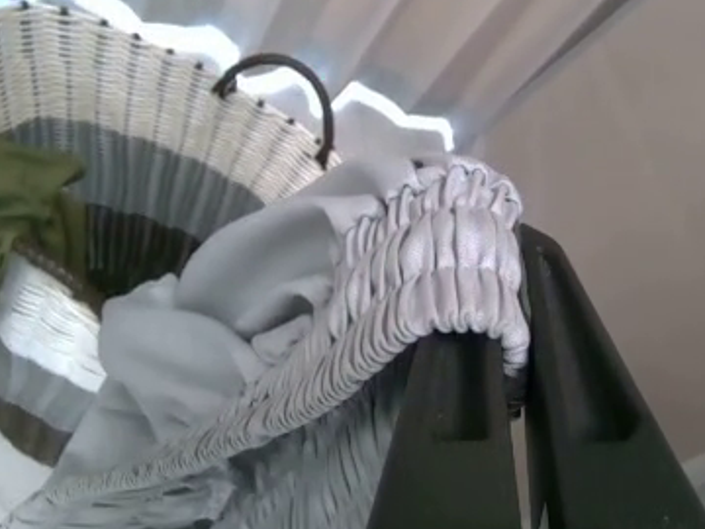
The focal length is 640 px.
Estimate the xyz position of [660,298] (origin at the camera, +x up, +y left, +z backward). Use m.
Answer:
(-0.055, -0.490, -0.944)

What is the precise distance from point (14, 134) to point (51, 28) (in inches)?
5.20

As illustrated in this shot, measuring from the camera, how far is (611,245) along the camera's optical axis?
1035 millimetres

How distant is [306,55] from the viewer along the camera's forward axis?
1.397m

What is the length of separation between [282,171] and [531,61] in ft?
2.965

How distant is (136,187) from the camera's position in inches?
34.47

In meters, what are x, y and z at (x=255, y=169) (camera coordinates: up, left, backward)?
(0.117, 0.116, -0.801)

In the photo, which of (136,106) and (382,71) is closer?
(136,106)

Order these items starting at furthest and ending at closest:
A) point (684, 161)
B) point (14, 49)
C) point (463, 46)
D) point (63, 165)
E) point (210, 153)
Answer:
point (463, 46) → point (684, 161) → point (210, 153) → point (14, 49) → point (63, 165)

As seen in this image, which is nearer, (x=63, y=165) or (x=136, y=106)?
(x=63, y=165)

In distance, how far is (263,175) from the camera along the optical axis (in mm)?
799

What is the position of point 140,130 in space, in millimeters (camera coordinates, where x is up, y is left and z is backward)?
(162, 252, -800)

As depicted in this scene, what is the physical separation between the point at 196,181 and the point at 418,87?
0.814 metres

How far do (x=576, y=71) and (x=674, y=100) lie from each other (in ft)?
0.782

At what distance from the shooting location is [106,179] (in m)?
0.864

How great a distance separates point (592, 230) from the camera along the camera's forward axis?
107.2 centimetres

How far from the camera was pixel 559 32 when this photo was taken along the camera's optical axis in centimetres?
134.6

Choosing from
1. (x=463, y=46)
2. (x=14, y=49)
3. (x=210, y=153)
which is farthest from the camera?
(x=463, y=46)

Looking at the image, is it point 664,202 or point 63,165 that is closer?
point 63,165

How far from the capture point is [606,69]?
110.1cm

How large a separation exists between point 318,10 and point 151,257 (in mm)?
649

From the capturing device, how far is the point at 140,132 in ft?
2.635

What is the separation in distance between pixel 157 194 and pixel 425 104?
0.863 meters
